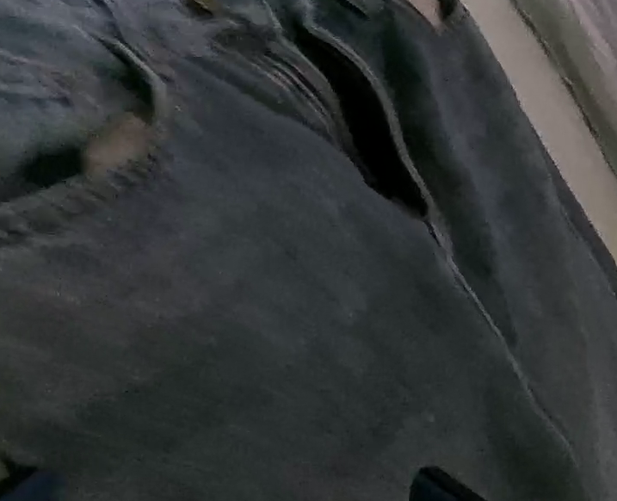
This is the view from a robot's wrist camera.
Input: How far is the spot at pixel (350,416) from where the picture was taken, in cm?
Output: 20.9 centimeters.
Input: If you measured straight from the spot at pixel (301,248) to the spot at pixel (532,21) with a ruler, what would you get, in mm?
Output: 435 millimeters.
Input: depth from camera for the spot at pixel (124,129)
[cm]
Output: 18.4 centimeters.
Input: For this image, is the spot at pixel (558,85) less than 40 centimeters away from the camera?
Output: No.
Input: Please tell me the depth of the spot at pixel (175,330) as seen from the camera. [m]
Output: 0.168 meters.
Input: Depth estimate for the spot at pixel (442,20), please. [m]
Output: 0.350 meters.
